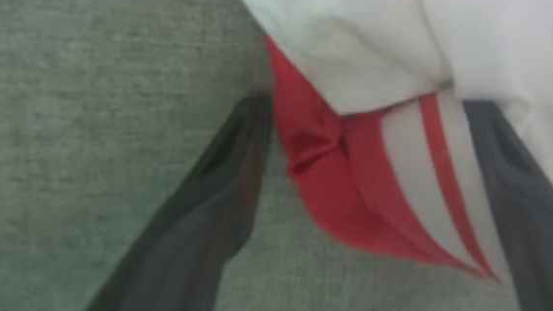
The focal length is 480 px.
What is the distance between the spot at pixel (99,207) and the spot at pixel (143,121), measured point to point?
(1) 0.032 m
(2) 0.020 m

(2)

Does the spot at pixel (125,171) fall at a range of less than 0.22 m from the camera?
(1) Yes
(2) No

(1)

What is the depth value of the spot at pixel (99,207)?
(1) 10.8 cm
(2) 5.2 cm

(1)

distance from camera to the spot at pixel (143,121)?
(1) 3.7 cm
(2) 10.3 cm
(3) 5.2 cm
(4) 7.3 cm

(2)

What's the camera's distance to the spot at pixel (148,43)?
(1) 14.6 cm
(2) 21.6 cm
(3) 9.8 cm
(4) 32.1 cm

(3)

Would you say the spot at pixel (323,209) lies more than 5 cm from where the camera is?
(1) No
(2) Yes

(2)

